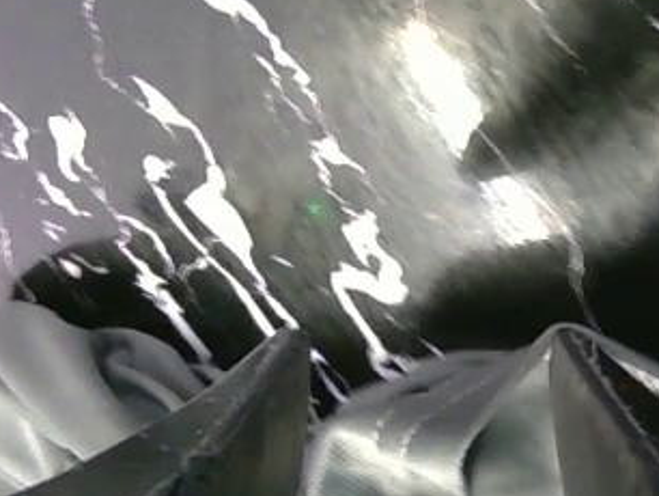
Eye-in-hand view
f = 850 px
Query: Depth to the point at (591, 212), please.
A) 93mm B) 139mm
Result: B
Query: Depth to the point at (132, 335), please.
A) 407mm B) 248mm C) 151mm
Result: B
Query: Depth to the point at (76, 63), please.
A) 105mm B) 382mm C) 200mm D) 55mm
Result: C
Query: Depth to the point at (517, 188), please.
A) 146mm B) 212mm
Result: A
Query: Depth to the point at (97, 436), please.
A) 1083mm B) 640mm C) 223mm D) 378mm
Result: C
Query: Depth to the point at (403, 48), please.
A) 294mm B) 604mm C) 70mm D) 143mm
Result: D
